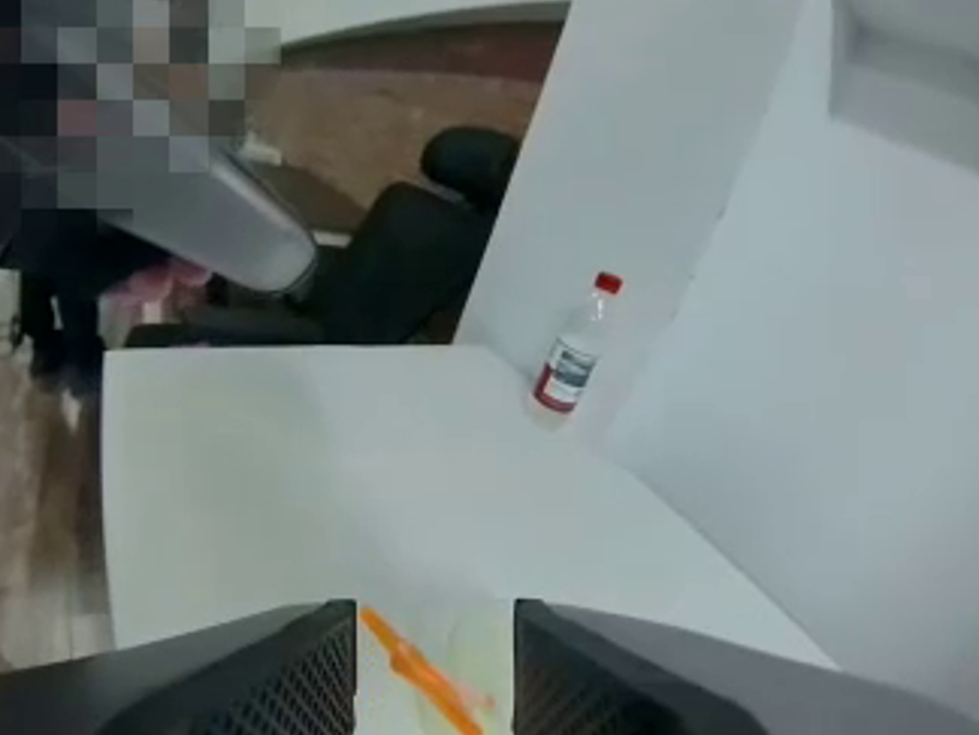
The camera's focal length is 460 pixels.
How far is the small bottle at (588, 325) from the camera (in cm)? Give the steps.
Actual size ≈ 18.8 cm
Edge pixels: (547, 408), (614, 275)
Size in the image = sqrt((614 - 547)^2 + (408 - 275)^2) = 149 px
Depth = focal length * actual size / size in the image = 460 * 18.8 / 149 = 58.0 cm
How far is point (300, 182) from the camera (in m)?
1.69
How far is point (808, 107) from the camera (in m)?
0.42
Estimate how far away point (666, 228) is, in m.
0.51
